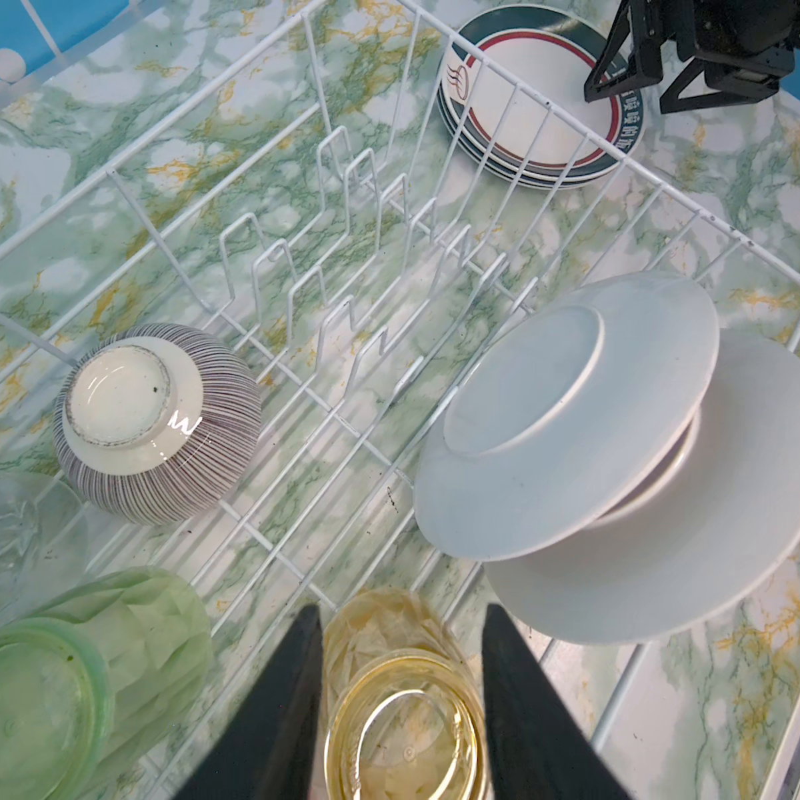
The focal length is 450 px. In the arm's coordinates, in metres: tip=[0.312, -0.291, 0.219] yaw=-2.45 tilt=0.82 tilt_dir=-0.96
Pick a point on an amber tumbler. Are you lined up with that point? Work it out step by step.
Amber tumbler: pixel (401, 721)
Spot straight below the gripper: (366, 575)
Offset right in the image ≈ 0.010 m
Offset up in the image ≈ -0.042 m
Image right, in the arm's axes = (cos(yaw), sin(yaw)) = (cos(-2.45), sin(-2.45)) = (-0.770, -0.638)
Image up, in the arm's axes = (-sin(yaw), cos(yaw)) = (0.638, -0.770)
Move = offset right × image right + offset up × image up = 0.010 × (-0.770, -0.638) + (-0.042) × (0.638, -0.770) = (-0.034, 0.026) m
New position = tip + move = (0.312, -0.291) + (-0.034, 0.026) = (0.278, -0.265) m
Distance to move = √((-0.034)² + 0.026²) = 0.043 m
Lined up (within 0.02 m)? 0.043 ≥ 0.02, so no
